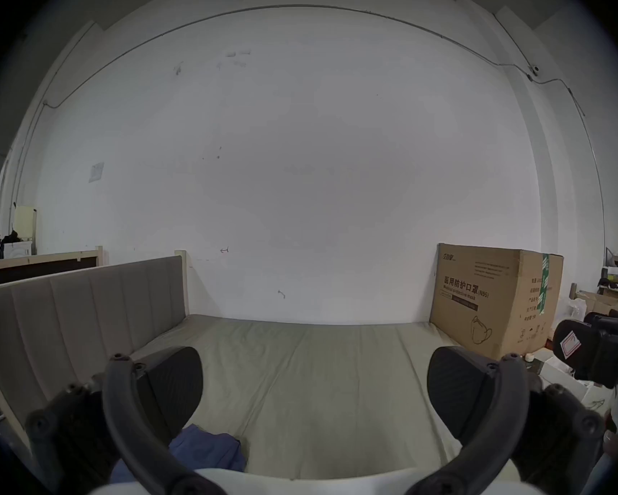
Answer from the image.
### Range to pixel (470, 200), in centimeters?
It's about 107.9 cm away.

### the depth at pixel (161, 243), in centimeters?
110.3 cm or so.

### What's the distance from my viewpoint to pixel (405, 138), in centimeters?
Looks like 106.6 cm.

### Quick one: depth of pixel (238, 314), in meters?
I'd say 1.120 m.

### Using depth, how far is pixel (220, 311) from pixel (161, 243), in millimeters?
Just about 584 mm.

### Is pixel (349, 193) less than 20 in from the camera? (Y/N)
N

